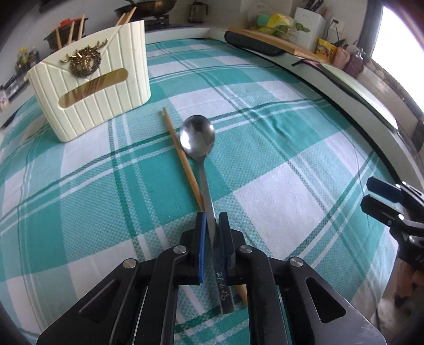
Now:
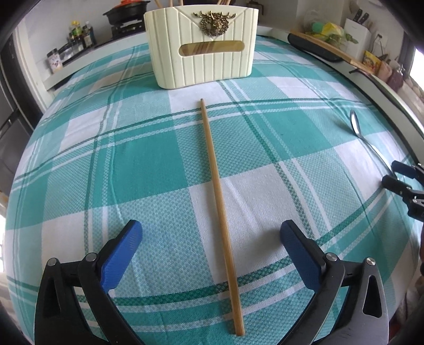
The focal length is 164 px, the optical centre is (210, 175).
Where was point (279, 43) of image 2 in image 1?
[214, 44]
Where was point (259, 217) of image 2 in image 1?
hidden
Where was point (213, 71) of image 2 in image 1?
[101, 112]
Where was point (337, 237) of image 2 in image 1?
[214, 320]
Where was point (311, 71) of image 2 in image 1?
[239, 72]
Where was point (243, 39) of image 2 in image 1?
[124, 65]
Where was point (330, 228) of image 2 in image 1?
[202, 310]
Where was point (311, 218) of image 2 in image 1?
hidden
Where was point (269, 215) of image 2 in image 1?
hidden
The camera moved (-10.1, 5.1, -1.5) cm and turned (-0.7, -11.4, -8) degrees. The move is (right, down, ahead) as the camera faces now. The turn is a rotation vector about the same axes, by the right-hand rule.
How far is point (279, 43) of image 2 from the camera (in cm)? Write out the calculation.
In image 1: (214, 44)
Lens distortion: too large to triangulate
Depth by eye ≈ 45.8 cm
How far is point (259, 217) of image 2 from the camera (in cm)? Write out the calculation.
In image 1: hidden, so can't triangulate
Depth by eye ≈ 11.3 cm
